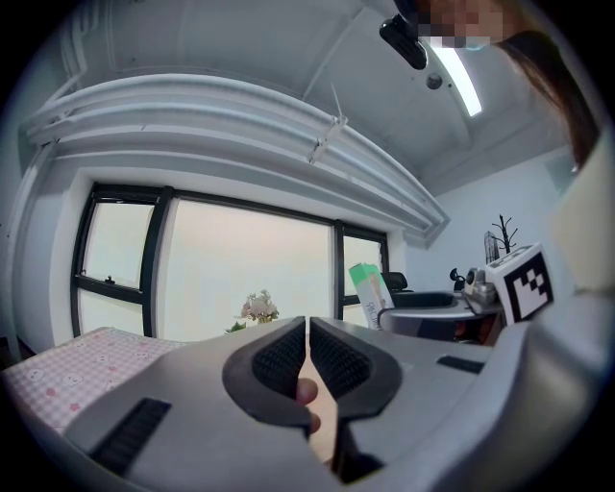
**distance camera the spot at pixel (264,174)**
105cm

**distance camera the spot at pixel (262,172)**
104cm

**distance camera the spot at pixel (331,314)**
145cm

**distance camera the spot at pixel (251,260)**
122cm

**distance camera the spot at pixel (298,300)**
134cm

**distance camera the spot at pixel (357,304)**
158cm

